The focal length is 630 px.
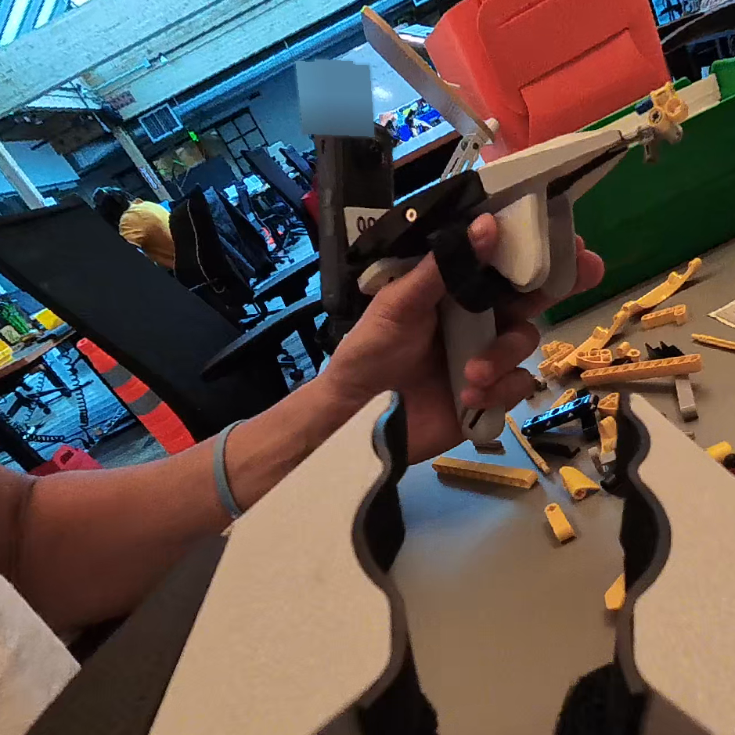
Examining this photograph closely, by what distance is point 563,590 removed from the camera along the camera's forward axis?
24.7 centimetres

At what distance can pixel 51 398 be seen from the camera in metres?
5.141

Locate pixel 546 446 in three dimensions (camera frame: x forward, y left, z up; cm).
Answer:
(34.6, -10.4, -4.7)

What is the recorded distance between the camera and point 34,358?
326.2 cm

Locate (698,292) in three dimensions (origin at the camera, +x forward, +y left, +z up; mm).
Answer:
(430, -242, 54)

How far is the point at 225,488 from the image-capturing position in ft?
1.265

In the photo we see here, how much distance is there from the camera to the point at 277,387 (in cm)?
107.1

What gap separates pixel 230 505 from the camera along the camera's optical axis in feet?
1.256

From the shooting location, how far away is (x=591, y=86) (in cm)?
97.3

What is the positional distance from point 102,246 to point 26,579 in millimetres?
995

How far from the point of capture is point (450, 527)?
0.335 metres

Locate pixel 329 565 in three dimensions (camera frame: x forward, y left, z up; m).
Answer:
(0.087, 0.005, -0.028)

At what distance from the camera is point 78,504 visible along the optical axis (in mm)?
434
